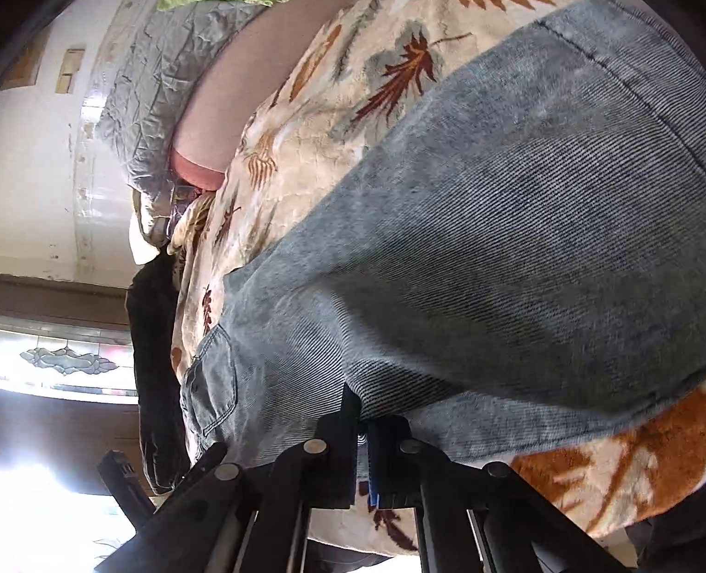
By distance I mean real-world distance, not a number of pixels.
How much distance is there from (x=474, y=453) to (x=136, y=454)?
1.293 meters

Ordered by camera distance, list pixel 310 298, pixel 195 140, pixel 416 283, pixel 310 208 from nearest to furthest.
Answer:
pixel 416 283
pixel 310 298
pixel 310 208
pixel 195 140

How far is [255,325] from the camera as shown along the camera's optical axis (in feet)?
0.686

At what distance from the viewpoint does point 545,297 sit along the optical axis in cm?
8.1

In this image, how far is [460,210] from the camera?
106 millimetres

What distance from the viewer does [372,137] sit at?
189mm

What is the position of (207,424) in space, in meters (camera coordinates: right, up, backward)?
(-0.177, -0.160, -0.278)

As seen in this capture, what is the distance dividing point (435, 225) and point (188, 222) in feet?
2.476

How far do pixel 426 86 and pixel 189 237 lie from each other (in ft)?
2.289

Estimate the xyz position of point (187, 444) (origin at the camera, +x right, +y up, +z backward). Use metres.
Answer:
(-0.388, -0.353, -0.501)

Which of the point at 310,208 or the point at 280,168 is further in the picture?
the point at 280,168

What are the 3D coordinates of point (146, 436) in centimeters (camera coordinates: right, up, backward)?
(-52.3, -35.7, -49.6)

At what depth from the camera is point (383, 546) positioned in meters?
0.125

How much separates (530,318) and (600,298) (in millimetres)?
27

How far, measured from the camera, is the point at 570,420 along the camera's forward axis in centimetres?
6.9

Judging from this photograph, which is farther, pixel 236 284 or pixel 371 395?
pixel 236 284

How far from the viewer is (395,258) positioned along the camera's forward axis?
0.423 ft

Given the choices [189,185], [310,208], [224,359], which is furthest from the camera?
[189,185]

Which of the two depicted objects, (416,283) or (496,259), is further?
(416,283)

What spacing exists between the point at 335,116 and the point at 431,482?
0.272 meters

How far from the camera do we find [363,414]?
0.331 feet

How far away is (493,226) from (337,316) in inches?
3.14

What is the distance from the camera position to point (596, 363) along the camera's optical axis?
0.209ft
